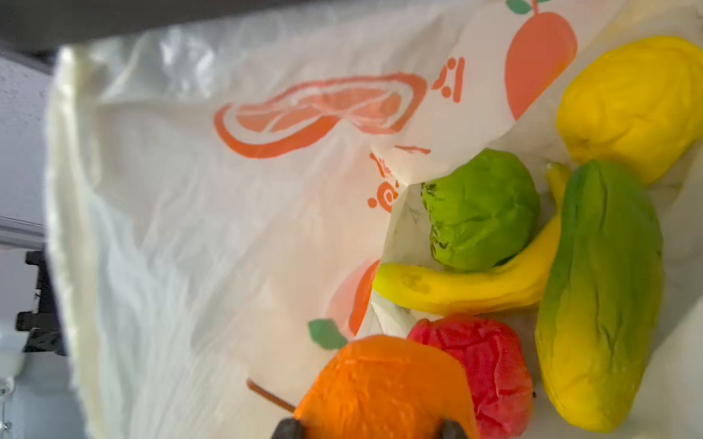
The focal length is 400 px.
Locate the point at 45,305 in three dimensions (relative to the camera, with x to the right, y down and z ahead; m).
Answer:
(-0.222, 0.058, 0.303)

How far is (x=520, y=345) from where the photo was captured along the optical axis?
0.712 feet

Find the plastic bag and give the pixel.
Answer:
(187,252)

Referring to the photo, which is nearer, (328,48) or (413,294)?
(328,48)

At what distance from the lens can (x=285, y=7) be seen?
6.1cm

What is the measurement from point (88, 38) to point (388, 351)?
7.7cm

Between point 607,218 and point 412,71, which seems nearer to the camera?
point 412,71

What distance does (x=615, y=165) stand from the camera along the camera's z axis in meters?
0.189

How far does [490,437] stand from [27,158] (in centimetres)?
66.6

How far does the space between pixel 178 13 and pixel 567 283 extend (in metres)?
0.191

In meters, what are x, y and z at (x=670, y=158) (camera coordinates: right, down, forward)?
(0.158, -0.029, 0.189)

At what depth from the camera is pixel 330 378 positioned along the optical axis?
91 millimetres

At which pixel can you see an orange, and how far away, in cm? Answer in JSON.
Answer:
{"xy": [379, 395], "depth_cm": 8.5}

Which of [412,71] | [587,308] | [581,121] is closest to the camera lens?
[412,71]

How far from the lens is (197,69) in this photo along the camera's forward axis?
65 millimetres

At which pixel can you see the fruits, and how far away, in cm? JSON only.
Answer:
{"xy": [601, 296], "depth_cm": 17.5}

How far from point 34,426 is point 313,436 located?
78.4cm

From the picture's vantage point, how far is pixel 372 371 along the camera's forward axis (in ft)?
0.289

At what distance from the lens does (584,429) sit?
0.184 m

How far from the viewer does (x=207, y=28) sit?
6.1cm
